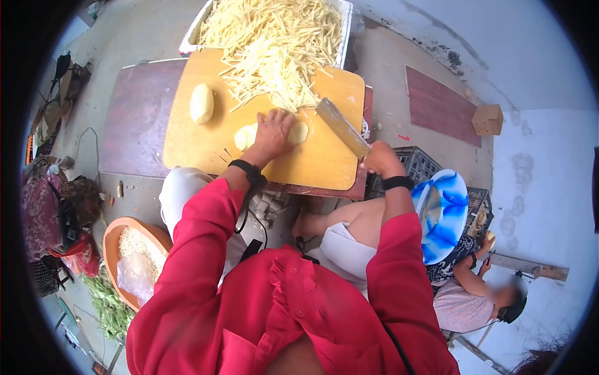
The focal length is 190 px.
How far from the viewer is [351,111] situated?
0.570m

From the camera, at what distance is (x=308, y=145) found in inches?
20.94

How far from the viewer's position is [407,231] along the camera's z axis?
1.102 feet

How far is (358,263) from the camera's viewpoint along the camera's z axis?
40.3 cm

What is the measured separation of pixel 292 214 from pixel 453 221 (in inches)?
29.82

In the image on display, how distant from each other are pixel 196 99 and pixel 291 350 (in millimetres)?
554

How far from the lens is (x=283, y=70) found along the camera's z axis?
0.464m

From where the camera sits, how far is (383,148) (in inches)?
15.74

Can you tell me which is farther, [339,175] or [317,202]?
[317,202]

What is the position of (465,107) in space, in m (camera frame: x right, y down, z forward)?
(1.215, -0.677, 1.092)

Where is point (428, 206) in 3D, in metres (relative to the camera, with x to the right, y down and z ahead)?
(0.503, 0.066, 0.748)

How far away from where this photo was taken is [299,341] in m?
0.166

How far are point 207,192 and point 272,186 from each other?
0.837ft

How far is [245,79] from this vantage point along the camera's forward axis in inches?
18.26

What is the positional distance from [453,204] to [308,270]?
2.596 feet

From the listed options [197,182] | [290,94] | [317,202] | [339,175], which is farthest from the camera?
[317,202]

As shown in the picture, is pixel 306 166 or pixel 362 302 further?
pixel 306 166

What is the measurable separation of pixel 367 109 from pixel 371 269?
0.510 meters

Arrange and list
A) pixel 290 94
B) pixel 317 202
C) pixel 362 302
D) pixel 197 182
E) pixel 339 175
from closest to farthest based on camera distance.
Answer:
pixel 362 302 → pixel 197 182 → pixel 290 94 → pixel 339 175 → pixel 317 202

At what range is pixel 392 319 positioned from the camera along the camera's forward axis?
21.5 cm

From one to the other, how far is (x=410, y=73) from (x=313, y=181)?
0.997m

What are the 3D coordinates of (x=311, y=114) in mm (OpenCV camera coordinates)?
(-11, -227, 534)

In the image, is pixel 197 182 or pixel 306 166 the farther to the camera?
pixel 306 166
